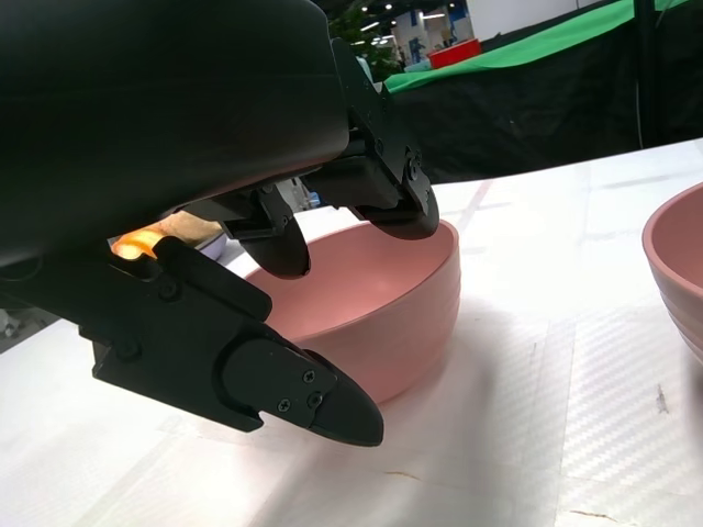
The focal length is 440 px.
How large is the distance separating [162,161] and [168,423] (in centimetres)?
21.2

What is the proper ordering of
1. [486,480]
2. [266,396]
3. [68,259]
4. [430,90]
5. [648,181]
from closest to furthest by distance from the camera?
[68,259] → [266,396] → [486,480] → [648,181] → [430,90]

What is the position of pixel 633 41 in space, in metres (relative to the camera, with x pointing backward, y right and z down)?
(-0.614, 0.393, -0.317)

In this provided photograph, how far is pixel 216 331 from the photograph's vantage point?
0.294 ft

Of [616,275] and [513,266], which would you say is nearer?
[616,275]

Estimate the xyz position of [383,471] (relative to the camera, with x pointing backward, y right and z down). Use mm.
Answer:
(-159, 10, 76)

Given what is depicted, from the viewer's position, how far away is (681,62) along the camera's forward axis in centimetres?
60.5

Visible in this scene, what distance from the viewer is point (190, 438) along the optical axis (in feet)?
0.71

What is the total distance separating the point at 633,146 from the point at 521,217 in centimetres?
46.6

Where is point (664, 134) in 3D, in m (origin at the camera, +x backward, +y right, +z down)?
(-0.646, 0.459, -0.194)

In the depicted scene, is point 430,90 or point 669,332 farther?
point 430,90

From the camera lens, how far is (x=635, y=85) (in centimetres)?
63.3

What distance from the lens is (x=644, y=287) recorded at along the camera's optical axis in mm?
208

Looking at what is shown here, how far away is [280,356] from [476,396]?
4.30 inches

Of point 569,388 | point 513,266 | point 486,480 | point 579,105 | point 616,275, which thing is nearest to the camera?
point 486,480

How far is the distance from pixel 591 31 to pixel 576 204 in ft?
1.59

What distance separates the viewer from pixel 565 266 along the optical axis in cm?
25.0

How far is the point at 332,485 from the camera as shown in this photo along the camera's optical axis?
0.16 meters

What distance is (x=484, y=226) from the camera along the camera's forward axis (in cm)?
34.7

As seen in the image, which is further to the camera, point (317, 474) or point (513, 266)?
point (513, 266)

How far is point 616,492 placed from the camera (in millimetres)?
124

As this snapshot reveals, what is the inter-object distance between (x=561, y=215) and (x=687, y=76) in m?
0.49

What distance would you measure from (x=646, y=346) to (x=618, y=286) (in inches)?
2.01
